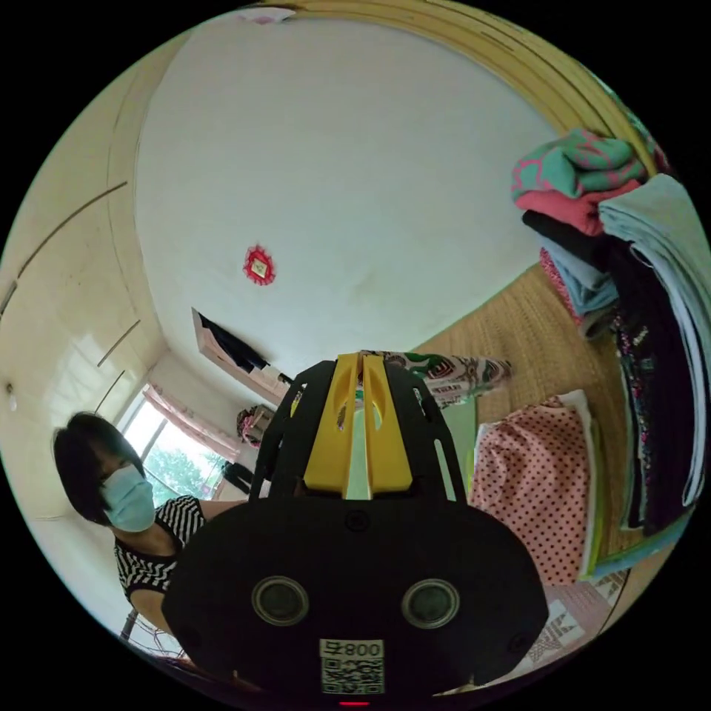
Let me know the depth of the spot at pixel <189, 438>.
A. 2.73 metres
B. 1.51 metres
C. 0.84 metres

A.

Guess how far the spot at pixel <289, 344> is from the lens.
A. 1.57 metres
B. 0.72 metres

A.

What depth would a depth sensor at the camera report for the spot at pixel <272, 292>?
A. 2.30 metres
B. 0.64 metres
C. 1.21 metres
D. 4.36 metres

C.

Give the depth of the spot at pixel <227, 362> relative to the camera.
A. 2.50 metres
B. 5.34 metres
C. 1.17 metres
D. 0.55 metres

A.

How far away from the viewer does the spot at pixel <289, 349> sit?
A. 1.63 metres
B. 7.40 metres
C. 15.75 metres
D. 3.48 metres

A.

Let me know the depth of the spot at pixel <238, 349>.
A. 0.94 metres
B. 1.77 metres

B.

